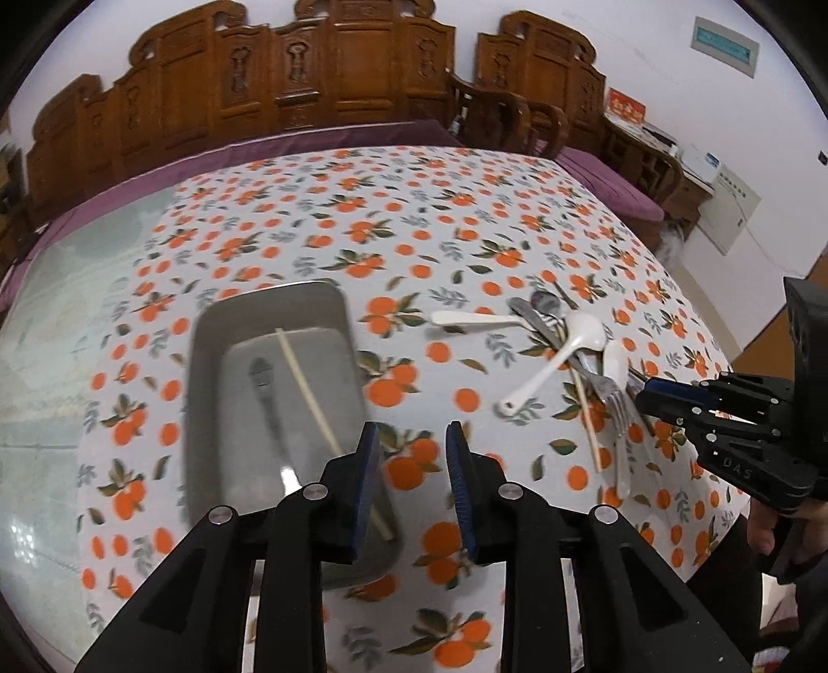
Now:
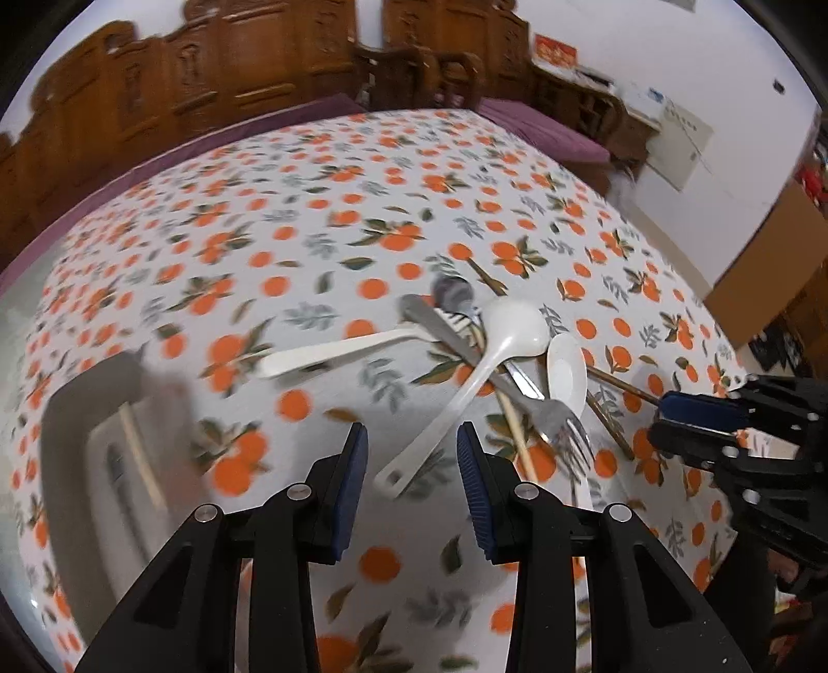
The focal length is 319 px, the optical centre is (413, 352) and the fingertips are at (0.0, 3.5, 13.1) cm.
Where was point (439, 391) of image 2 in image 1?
[535, 361]
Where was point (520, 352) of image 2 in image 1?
[588, 346]
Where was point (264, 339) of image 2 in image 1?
[414, 306]
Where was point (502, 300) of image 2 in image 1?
[578, 311]
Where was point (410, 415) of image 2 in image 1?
[517, 372]
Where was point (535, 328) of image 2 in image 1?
[598, 334]
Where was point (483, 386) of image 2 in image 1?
[563, 363]
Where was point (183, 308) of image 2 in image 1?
[338, 269]
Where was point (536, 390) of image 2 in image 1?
[595, 372]
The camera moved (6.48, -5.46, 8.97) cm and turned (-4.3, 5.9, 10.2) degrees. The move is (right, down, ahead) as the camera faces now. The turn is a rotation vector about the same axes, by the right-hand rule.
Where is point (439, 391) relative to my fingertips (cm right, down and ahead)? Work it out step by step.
In image 1: (535, 361)
Lens distortion: small
With the camera's turn undone = (535, 361) rotated by (4.3, -5.9, -10.2) degrees = (497, 319)
Parallax in y = 319 - 391 = -72 px
Pixels from centre = 319 - 352 = -33 px
Depth = (focal length * move down - pixels from centre * move ahead) / parallax = (319 * (-5.46) - (-33) * 8.97) / (-72) = (-1741.74 - (-296.01)) / (-72) = -1445.73 / (-72) = 20.1 cm
Right of the camera = (x - centre x) * depth / focal length = (439 - 413) * 20.1 / 319 = 1.6 cm
Down from the camera = (y - centre y) * depth / focal length = (391 - 352) * 20.1 / 319 = 2.5 cm
From the fingertips = (right, down, depth) - fingertips = (1.6, 2.5, 20.1) - (0.0, 3.5, 13.1) = (1.6, -1.0, 7.0) cm
Between the fingers? no
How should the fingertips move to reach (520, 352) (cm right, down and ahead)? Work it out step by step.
In image 1: (588, 346)
Lens distortion: too large to triangulate
Depth by eye ~ 19.8 cm
Right of the camera ~ 7.0 cm
Down from the camera ~ 0.0 cm
From the fingertips = (right, down, depth) - fingertips = (7.0, 0.0, 19.8) - (0.0, 3.5, 13.1) = (7.0, -3.5, 6.7) cm
Between the fingers? no
